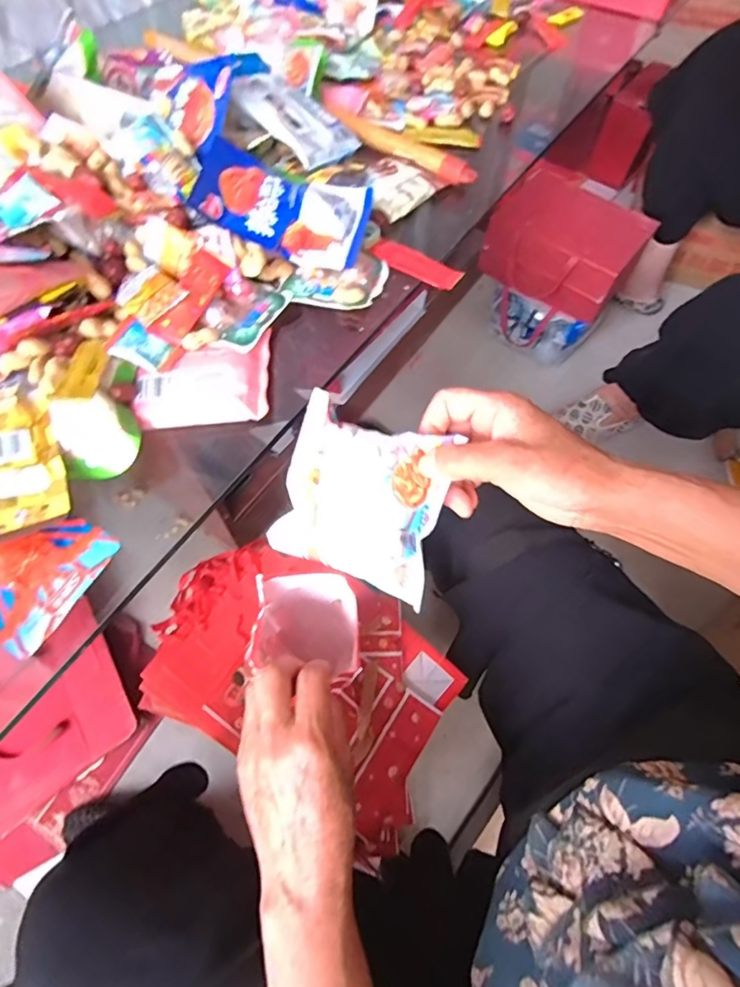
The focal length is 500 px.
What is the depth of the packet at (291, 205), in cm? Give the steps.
Edge pixels: (196, 180), (363, 236)
Actual size ≈ 18.4 cm
Size in pixels = √((363 - 196)² + (236 - 180)²) = 176 px
Distance from the camera = focal length · actual size / size in pixels = 500 · 18.4 / 176 = 52.3 cm
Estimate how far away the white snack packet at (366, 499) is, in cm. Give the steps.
Edge pixels: (459, 434), (405, 604)
Actual size ≈ 11.9 cm
Size in pixels = √((459 - 405)² + (604 - 434)²) = 178 px
Distance from the camera = focal length · actual size / size in pixels = 500 · 11.9 / 178 = 33.4 cm
